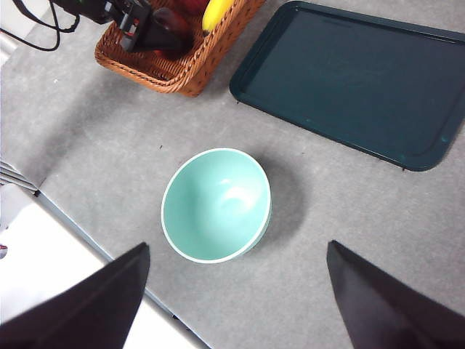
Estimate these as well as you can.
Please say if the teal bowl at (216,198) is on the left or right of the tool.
left
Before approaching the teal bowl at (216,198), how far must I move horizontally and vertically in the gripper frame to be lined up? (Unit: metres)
0.026 metres to the left, then 0.095 metres down
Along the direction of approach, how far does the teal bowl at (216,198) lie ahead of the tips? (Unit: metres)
about 0.246 metres
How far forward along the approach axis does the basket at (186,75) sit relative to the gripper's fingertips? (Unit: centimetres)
about 31.3 centimetres
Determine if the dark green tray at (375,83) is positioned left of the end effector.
no
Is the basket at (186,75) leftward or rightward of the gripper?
left
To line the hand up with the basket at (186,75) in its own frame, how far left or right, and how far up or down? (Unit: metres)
0.064 metres to the left, then 0.038 metres up
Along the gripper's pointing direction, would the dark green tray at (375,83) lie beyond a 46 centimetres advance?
no
